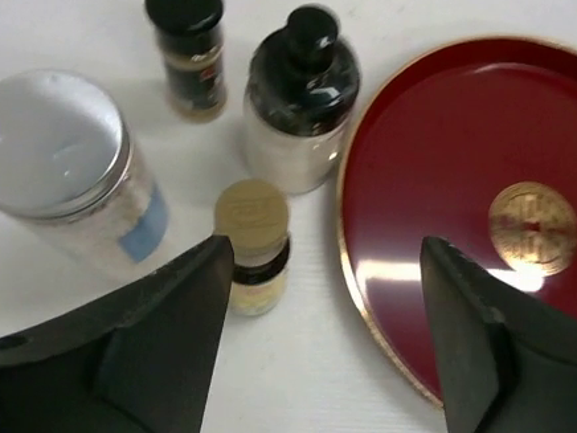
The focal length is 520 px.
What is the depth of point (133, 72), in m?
0.365
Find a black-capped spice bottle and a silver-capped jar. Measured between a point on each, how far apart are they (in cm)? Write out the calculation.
Black-capped spice bottle: at (184, 4), depth ≈ 27.0 cm
Silver-capped jar: at (49, 154), depth ≈ 18.8 cm
Offset in the image plane ≈ 8.8 cm
Depth offset = 27.0 - 18.8 = 8.2 cm
Total distance = √(offset in the image plane² + depth offset²) = √(8.8² + 8.2²) = 12.0 cm
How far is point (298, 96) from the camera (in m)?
0.255
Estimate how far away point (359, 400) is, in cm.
32.0
